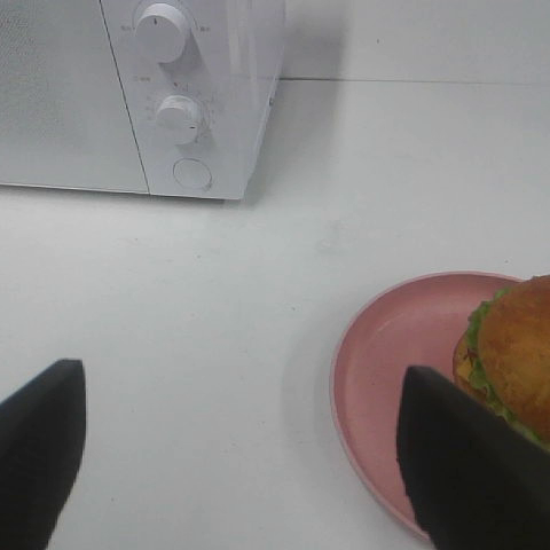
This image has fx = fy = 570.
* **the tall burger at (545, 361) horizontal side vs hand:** right
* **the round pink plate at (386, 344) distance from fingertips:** 31.9 centimeters
